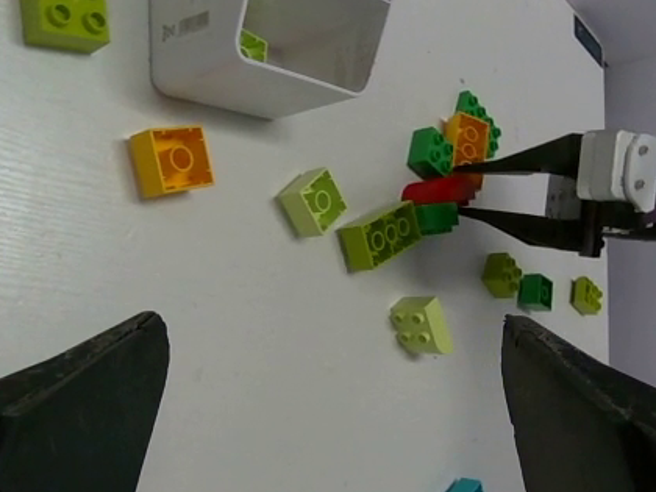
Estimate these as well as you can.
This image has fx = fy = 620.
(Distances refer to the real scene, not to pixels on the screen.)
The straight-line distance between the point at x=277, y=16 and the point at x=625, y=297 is 70.8 centimetres.
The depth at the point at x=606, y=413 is 8.4 centimetres.
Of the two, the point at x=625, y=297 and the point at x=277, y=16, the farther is the point at x=625, y=297.
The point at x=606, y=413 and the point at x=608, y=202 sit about 35.5 centimetres from each other.
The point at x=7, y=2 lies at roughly 27.7 centimetres from the camera.
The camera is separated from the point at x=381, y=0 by 33.0 centimetres.
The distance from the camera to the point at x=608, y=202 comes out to 40.2 centimetres.
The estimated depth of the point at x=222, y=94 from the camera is 33.1 centimetres.
